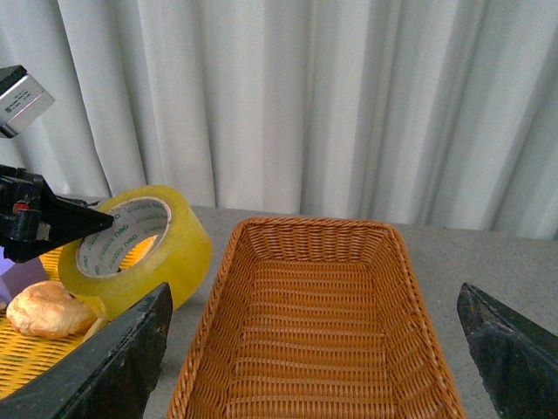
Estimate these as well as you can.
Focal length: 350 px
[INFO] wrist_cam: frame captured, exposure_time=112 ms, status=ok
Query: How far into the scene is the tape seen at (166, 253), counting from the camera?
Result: It's roughly 27.0 cm from the lens.
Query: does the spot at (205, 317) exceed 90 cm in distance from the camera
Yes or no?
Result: No.
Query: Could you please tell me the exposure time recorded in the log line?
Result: 112 ms
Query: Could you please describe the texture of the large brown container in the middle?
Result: A woven, wicker-like texture
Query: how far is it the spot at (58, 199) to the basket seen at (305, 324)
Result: It's about 30.0 cm.
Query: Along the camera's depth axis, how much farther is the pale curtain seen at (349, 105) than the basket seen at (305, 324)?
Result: About 13.4 cm further away.
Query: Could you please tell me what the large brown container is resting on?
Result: A grey surface
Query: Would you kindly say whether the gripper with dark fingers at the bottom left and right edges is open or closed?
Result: The gripper is open, with its two fingers wide apart.
